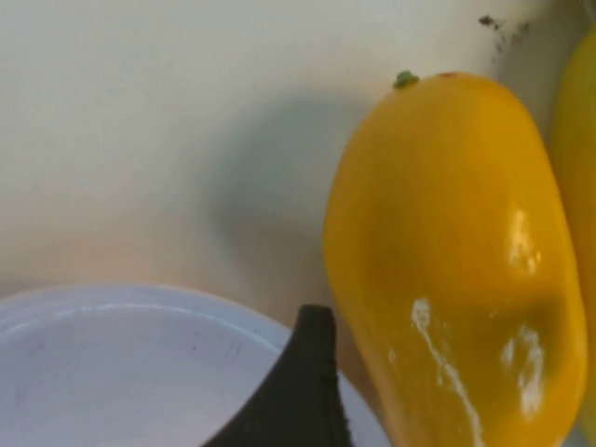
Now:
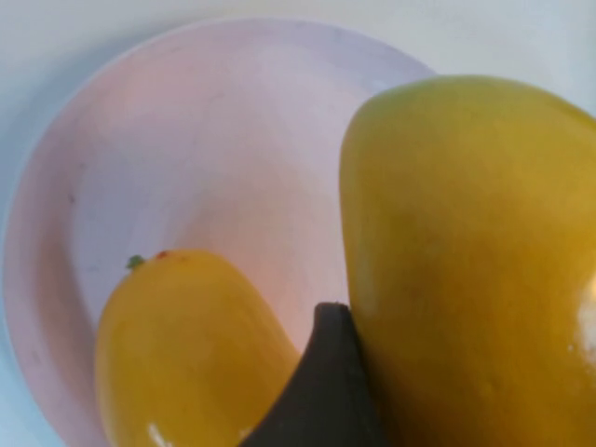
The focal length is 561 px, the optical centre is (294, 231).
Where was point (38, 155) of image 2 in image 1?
out of view
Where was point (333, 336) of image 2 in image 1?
on the gripper
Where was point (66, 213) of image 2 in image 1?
out of view
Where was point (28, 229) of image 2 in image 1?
out of view
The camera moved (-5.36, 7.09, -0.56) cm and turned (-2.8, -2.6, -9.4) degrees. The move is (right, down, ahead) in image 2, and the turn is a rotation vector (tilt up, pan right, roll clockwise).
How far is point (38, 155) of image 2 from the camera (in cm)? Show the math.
In image 1: out of view, so can't triangulate
Depth ≈ 19.2 cm
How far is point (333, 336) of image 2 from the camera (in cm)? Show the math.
In image 1: it moves with the camera, so can't triangulate
Depth ≈ 10.0 cm
